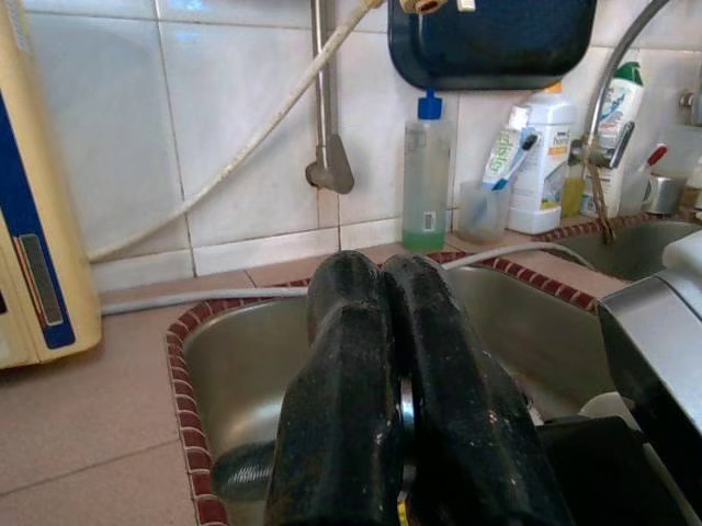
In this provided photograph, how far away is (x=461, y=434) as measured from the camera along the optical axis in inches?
2.24

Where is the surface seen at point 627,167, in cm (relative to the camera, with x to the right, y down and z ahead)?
(48.2, -17.2, 76.4)

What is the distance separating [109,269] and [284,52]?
0.307m

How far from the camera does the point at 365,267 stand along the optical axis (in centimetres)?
9.7

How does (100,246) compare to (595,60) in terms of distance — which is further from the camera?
(595,60)

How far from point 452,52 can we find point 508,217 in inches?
10.38

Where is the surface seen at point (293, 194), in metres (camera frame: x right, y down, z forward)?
(-0.076, -0.087, 0.542)

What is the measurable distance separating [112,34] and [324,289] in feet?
1.489

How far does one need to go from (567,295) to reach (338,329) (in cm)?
48.9

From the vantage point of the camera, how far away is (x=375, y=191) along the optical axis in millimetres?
597

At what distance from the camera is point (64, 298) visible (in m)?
0.310

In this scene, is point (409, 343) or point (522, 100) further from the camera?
point (522, 100)

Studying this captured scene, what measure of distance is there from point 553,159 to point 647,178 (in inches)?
11.56

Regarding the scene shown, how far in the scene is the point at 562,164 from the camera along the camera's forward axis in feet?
2.087

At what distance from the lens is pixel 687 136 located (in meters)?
0.807

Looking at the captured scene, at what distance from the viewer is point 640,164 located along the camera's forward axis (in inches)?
30.79

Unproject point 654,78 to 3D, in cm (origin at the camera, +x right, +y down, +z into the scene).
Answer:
(51.2, -31.9, 73.8)

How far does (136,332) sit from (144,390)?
9.0 cm

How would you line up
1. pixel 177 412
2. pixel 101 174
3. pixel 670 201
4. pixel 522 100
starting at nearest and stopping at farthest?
pixel 177 412
pixel 101 174
pixel 522 100
pixel 670 201

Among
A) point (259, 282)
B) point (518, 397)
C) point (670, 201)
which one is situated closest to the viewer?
point (518, 397)

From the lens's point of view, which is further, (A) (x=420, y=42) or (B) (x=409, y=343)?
(A) (x=420, y=42)

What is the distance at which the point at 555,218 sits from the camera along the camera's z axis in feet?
2.188

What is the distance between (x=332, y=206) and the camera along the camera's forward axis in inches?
22.56
